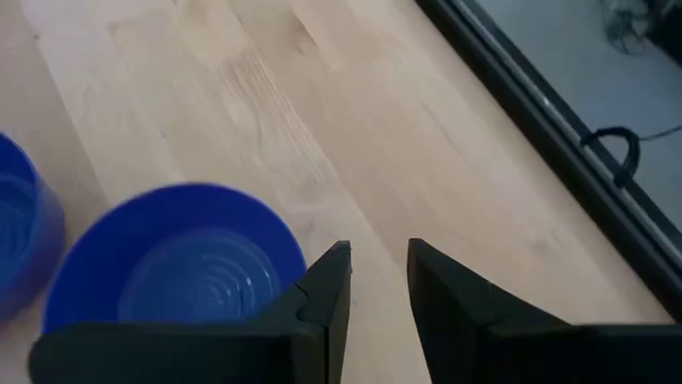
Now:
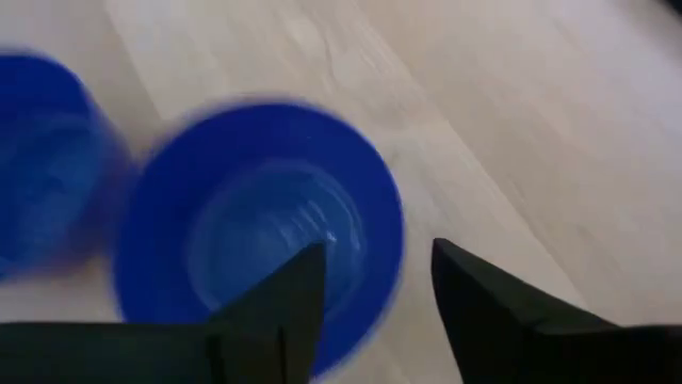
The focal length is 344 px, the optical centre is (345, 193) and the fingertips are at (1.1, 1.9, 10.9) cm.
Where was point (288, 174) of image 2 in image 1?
[212, 238]
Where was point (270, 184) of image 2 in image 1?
[194, 246]
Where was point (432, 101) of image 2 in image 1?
[343, 180]
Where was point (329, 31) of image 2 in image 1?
[262, 115]
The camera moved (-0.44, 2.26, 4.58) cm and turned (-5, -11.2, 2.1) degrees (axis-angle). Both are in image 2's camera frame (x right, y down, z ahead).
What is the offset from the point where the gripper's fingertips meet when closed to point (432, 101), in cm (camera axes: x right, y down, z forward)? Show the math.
Same point in image 1: (343, 180)
Lens distortion: small
Corrected for the turn = (343, 180) rotated by (5, 11.2, -2.1) degrees = (410, 148)
Disparity in y = 148 − 101 = 47 px
Pixels from centre = 148 − 193 = -45 px
Depth = (focal length × move down − pixels from centre × move ahead) / disparity = (344 × 2.26 − (-45) × 4.58) / 47 = (777.44 − (-206.1)) / 47 = 983.54 / 47 = 20.9 cm
Right of the camera = (x − centre x) × depth / focal length = (432 − 345) × 20.9 / 344 = 5.3 cm
Down from the camera = (y − centre y) × depth / focal length = (101 − 193) × 20.9 / 344 = -5.6 cm
Offset = (right, down, depth) − fingertips = (5.3, -5.6, 20.9) − (1.1, 1.9, 10.9) = (4.2, -7.5, 10.0) cm
Would the fingertips close on that exact spot? no
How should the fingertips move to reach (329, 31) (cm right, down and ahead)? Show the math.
Same point in image 1: (262, 115)
Lens distortion: small
Corrected for the turn = (262, 115) rotated by (5, 11.2, -2.1) degrees = (326, 87)
Disparity in y = 87 − 31 = 56 px
Pixels from centre = 87 − 193 = -106 px
Depth = (focal length × move down − pixels from centre × move ahead) / disparity = (344 × 2.26 − (-106) × 4.58) / 56 = (777.44 − (-485.48)) / 56 = 1262.92 / 56 = 22.6 cm
Right of the camera = (x − centre x) × depth / focal length = (329 − 345) × 22.6 / 344 = -1.1 cm
Down from the camera = (y − centre y) × depth / focal length = (31 − 193) × 22.6 / 344 = -10.6 cm
Offset = (right, down, depth) − fingertips = (-1.1, -10.6, 22.6) − (1.1, 1.9, 10.9) = (-2.2, -12.5, 11.7) cm
Would the fingertips close on that exact spot? no
